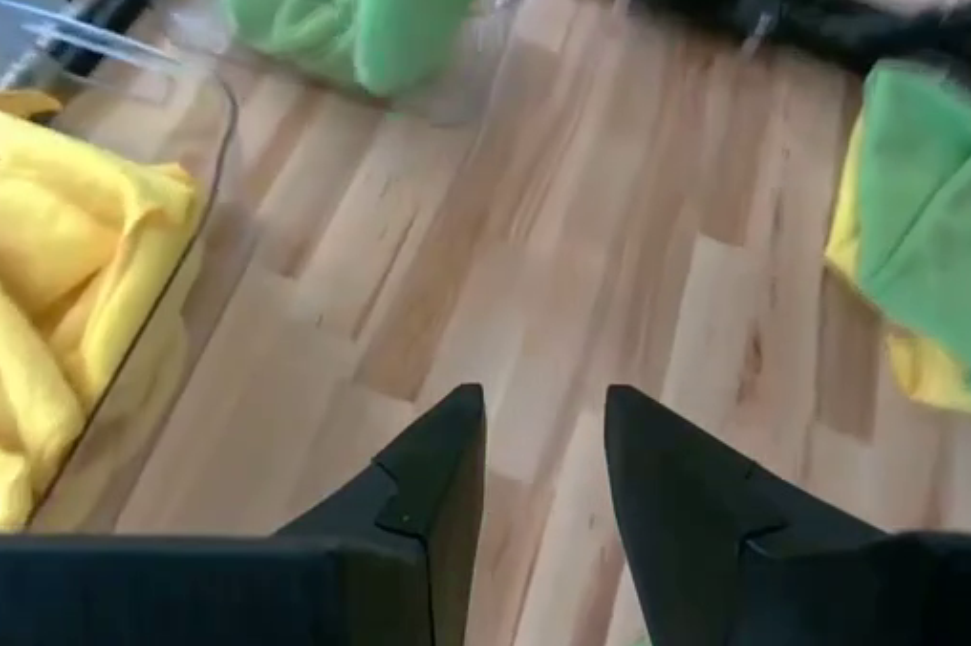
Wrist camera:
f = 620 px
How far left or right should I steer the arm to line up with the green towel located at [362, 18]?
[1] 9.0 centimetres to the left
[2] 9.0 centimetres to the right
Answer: 1
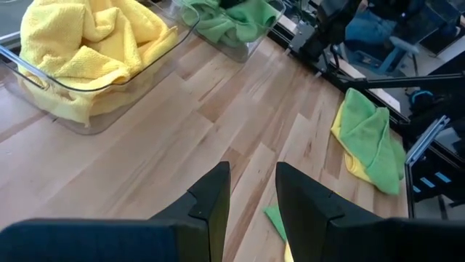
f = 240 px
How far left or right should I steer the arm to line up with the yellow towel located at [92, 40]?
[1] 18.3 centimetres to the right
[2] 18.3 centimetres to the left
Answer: 2
